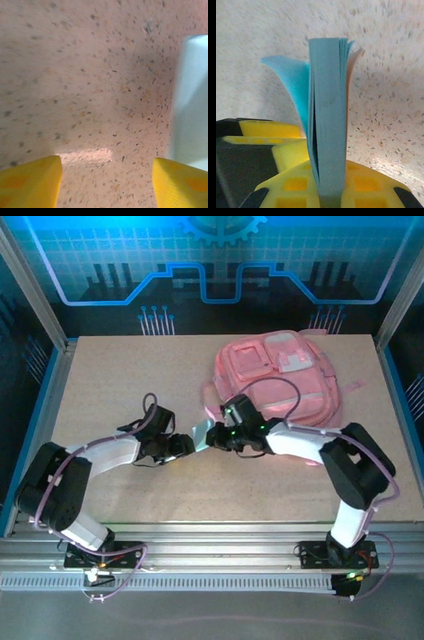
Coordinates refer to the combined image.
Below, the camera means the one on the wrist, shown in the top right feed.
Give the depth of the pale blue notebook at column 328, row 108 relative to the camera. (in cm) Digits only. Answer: 5.4
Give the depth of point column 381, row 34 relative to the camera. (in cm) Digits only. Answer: 12.5
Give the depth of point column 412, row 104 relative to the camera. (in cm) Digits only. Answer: 11.3
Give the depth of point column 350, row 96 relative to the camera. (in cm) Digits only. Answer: 15.0
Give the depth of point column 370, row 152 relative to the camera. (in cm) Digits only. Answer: 14.0
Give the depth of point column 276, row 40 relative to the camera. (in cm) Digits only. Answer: 22.8
